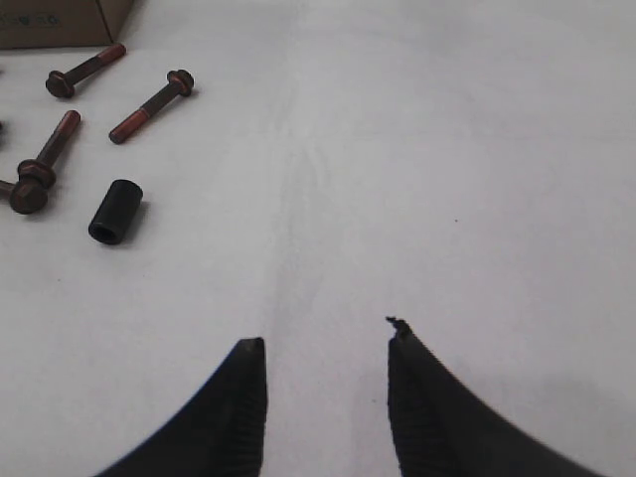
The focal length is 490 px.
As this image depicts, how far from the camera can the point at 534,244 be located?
275 mm

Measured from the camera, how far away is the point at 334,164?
32.0cm

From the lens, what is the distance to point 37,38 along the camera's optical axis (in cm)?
40.8

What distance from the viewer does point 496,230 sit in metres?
0.28

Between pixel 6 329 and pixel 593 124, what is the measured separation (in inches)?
15.15

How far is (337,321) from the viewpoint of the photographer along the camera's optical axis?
24.0 cm

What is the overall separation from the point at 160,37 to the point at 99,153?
0.16 m

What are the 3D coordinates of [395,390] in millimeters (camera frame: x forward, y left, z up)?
(109, -16, -38)

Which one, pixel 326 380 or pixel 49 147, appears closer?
pixel 326 380

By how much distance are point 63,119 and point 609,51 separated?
44.3 centimetres

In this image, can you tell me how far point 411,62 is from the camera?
1.348 ft

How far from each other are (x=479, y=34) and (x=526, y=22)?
0.06 meters

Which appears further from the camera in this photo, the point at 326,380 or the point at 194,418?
the point at 326,380

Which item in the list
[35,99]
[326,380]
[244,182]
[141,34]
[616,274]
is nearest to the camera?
[326,380]

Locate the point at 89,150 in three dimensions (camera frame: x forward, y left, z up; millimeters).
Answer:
(325, 155, 45)

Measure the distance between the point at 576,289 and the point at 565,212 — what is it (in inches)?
2.27

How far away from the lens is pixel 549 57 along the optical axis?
41.8 cm

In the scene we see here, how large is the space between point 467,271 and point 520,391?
66 millimetres

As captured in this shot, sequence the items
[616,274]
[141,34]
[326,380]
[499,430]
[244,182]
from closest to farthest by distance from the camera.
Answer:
1. [499,430]
2. [326,380]
3. [616,274]
4. [244,182]
5. [141,34]

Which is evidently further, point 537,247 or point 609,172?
point 609,172

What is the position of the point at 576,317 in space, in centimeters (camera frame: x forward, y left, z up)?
(24.3, -12.6, -4.9)

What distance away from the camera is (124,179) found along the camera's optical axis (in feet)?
0.93

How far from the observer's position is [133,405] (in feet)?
0.69
